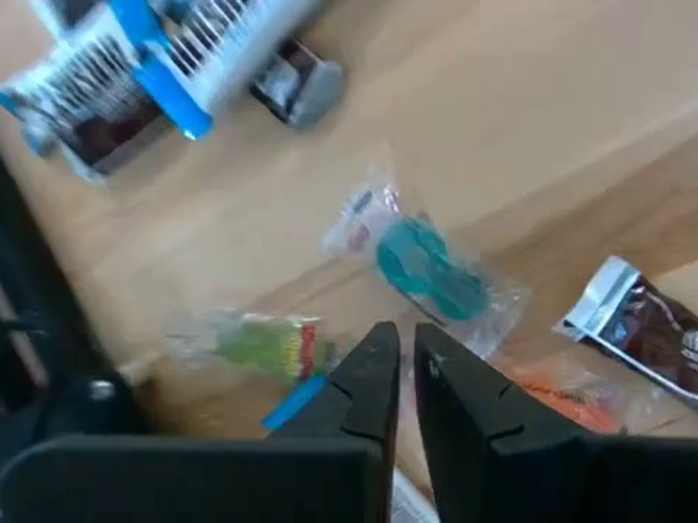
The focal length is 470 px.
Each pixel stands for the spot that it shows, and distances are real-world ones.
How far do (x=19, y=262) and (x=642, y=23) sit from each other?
0.28 metres

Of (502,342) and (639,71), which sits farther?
(502,342)

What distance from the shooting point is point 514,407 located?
0.07 metres

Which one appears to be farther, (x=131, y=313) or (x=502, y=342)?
(x=131, y=313)

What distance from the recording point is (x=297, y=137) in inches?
7.51

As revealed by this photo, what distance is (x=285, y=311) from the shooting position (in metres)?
0.21

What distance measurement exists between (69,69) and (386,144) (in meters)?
0.14

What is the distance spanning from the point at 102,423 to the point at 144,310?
0.05 meters

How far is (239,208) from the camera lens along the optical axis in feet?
0.67

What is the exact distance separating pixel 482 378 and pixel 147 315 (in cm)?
19.7

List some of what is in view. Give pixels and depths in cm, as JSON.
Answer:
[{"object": "teal candy", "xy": [425, 269], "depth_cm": 18.1}]

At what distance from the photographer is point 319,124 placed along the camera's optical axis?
18.7cm

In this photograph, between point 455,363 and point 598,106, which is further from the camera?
point 598,106

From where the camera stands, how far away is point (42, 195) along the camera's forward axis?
240 millimetres

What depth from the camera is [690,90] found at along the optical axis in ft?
0.47

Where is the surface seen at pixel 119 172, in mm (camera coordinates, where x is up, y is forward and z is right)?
(41, 222, -106)

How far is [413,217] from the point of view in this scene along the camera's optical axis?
0.591 ft

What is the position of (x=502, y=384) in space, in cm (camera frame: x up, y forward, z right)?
(-1.9, 7.3, 2.4)
